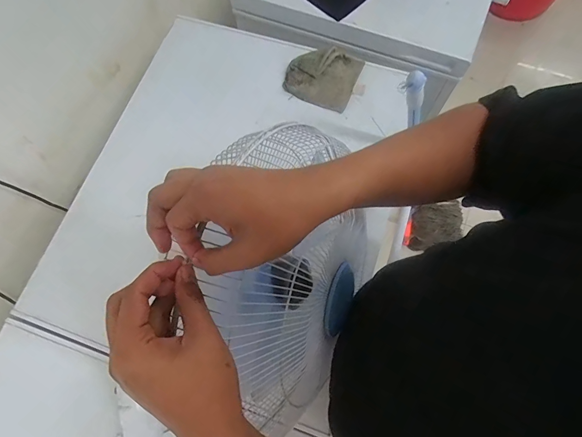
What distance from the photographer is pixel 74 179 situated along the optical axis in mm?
866

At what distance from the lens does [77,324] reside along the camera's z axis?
2.381 feet

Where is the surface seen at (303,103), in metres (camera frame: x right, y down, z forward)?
(0.030, -0.273, 0.821)

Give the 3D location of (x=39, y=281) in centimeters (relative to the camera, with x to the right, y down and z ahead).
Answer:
(-53.6, 13.4, 73.6)

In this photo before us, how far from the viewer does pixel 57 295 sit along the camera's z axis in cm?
74.1

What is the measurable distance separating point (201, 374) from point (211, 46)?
0.859m

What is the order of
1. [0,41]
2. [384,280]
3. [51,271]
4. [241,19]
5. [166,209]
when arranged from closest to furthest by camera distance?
[166,209] < [384,280] < [0,41] < [51,271] < [241,19]

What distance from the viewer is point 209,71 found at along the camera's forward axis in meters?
0.887

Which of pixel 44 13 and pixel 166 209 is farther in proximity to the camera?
pixel 44 13

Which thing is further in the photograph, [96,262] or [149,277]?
[96,262]

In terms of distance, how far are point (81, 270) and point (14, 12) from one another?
1.747 ft

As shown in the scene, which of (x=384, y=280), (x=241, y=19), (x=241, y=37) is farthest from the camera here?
(x=241, y=19)

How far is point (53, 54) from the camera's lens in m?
0.751

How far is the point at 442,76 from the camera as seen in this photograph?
92.4 centimetres

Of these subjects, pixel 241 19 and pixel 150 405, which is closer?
pixel 150 405

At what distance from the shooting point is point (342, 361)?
1.640ft

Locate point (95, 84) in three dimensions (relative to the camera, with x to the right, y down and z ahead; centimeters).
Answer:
(-47.8, -32.9, 84.7)

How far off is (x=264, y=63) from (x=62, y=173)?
55.7 cm

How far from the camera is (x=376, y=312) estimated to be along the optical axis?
1.660 feet

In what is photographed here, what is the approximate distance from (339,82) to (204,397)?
772 mm

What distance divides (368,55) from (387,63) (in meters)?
0.057

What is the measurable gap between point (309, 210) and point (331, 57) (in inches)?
27.64

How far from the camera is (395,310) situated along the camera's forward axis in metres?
0.498
